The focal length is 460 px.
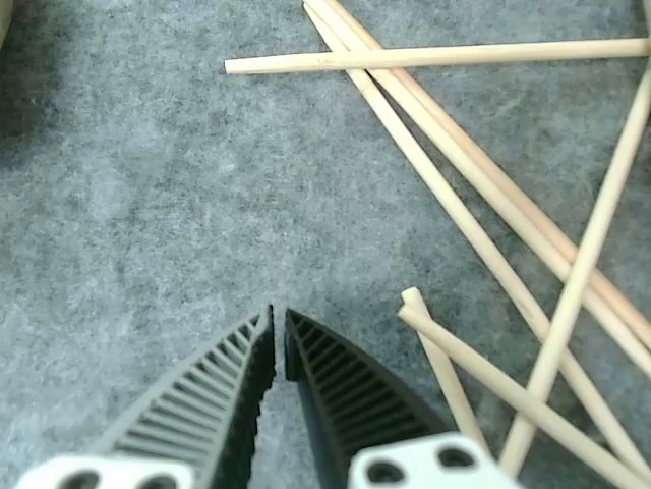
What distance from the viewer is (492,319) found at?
0.479 feet

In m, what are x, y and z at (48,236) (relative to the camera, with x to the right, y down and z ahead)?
(-0.098, -0.004, 0.163)

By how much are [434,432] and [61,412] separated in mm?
129

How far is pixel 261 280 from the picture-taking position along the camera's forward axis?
155 millimetres

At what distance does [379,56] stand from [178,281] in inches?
4.09

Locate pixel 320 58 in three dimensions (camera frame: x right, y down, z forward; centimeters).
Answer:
(-0.2, -6.7, 16.3)

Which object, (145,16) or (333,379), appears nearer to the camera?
(333,379)

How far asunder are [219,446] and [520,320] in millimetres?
103

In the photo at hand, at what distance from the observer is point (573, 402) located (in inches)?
5.42

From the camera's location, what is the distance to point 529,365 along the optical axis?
0.468 feet

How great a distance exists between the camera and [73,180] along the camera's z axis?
0.541 ft

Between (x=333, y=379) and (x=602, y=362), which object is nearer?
(x=333, y=379)

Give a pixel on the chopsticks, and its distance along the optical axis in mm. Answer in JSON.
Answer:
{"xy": [478, 234], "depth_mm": 145}

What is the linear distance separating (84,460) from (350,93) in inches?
5.25

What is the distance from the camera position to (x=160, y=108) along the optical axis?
0.547 ft

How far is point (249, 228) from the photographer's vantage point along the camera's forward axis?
158 millimetres

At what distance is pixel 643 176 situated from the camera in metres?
0.146
